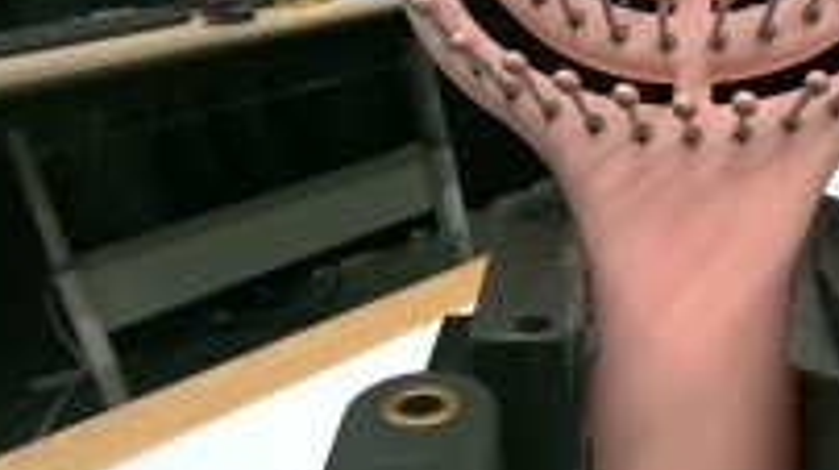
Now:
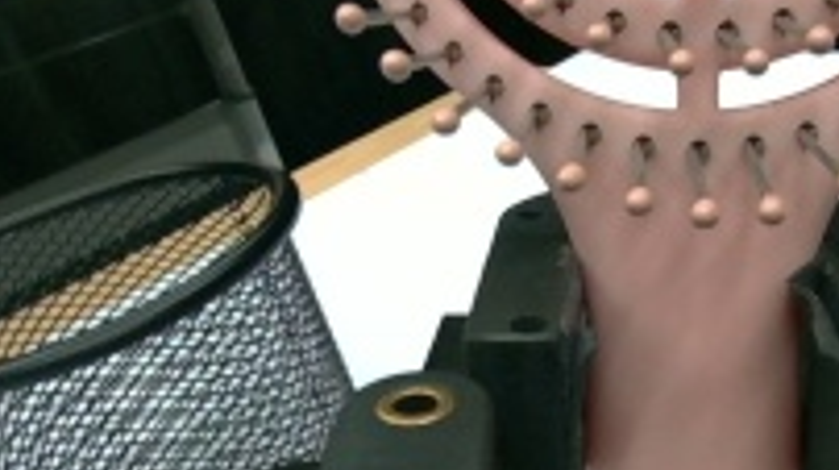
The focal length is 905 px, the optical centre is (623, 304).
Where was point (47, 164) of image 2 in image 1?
[265, 183]
